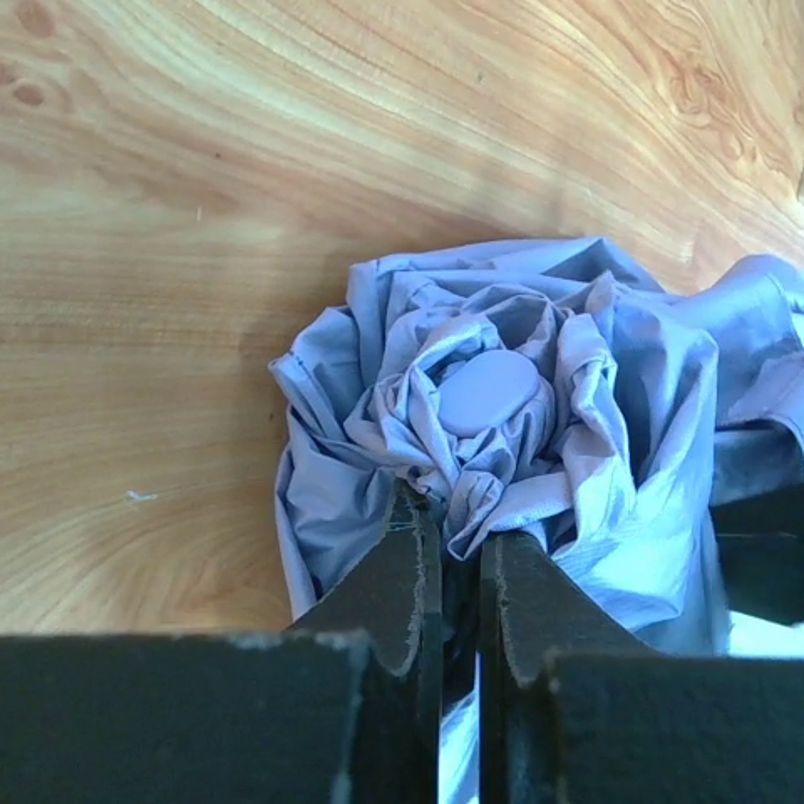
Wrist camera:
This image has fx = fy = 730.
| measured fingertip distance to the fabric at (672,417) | 4.5 centimeters |
